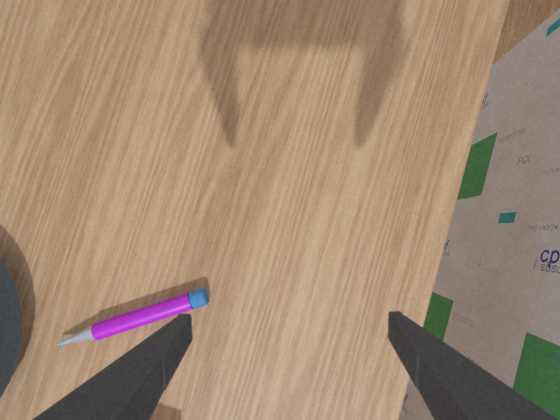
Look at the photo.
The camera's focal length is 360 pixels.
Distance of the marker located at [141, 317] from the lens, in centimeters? about 27.4 cm
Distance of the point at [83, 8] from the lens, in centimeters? about 30.6 cm
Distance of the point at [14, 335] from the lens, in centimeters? about 27.5 cm
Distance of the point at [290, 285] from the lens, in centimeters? about 28.4 cm
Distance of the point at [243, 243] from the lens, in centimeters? about 28.8 cm
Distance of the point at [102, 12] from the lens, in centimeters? about 30.5 cm
